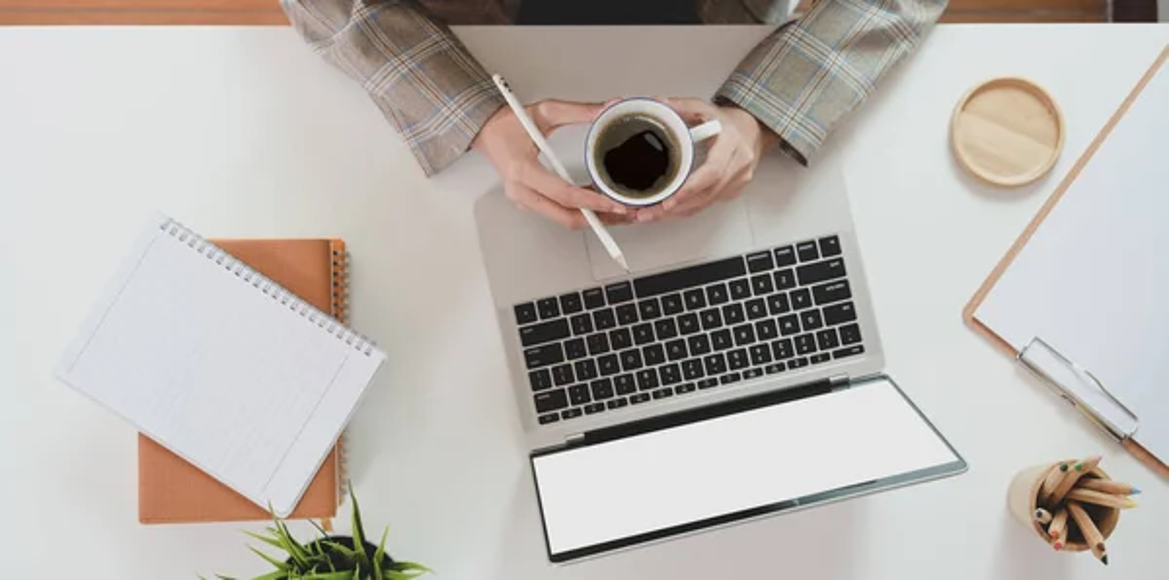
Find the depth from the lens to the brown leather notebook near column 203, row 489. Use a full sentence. The camera is separated from the brown leather notebook near column 203, row 489 by 86.9 centimeters.
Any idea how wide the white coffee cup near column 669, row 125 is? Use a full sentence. The width of the white coffee cup near column 669, row 125 is 7.4 centimeters.
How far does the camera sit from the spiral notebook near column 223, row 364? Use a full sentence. Along the camera's viewing axis, the spiral notebook near column 223, row 364 is 86.7 centimeters out.
